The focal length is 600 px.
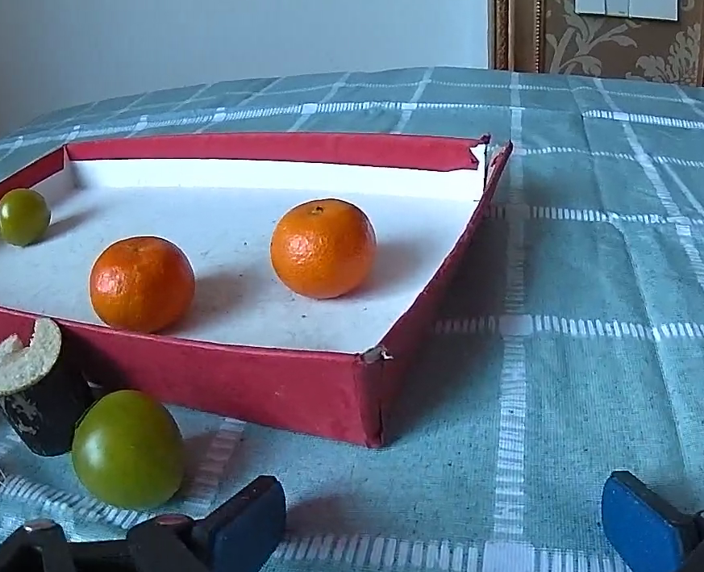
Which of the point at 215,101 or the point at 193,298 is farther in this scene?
the point at 215,101

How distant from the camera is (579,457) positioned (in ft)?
0.536

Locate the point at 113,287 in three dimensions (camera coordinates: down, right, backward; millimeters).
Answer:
(-1, -96, -228)

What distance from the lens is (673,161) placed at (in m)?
0.371

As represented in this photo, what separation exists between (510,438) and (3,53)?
104.1cm

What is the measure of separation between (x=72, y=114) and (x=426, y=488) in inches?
29.13

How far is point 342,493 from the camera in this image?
0.540 ft

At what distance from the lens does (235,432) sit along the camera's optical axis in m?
0.192

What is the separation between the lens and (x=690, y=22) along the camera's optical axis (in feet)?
2.573

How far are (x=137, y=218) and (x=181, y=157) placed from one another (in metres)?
0.056

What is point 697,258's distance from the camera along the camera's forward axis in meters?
0.256

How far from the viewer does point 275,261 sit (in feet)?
0.812

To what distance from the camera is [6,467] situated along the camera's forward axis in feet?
0.603

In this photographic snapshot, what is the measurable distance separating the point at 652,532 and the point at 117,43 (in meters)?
0.989

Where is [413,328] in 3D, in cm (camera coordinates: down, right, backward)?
(1.3, 1.9, -18.8)

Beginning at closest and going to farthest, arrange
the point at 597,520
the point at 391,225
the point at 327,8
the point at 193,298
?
the point at 597,520, the point at 193,298, the point at 391,225, the point at 327,8

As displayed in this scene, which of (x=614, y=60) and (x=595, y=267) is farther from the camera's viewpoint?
(x=614, y=60)

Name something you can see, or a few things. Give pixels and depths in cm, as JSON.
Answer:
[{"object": "green tomato", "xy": [129, 448], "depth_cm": 15.5}, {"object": "red tray", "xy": [226, 369], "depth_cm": 17.8}]
